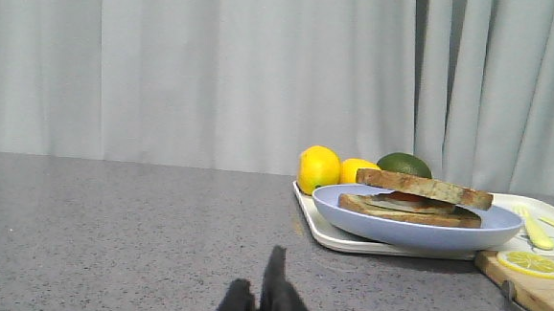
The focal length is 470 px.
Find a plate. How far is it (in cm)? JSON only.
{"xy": [419, 230], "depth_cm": 43.2}
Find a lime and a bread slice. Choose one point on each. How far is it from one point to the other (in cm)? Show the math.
Lime: pixel (404, 165), depth ≈ 66.5 cm
Bread slice: pixel (424, 187), depth ≈ 48.9 cm
Gap in the image plane ≈ 5.0 cm
Depth gap = 66.5 - 48.9 = 17.6 cm
Total distance = sqrt(gap in the image plane^2 + depth gap^2) = sqrt(5.0^2 + 17.6^2) = 18.3 cm
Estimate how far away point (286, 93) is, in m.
0.765
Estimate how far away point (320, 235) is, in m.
0.476
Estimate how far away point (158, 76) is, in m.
0.739
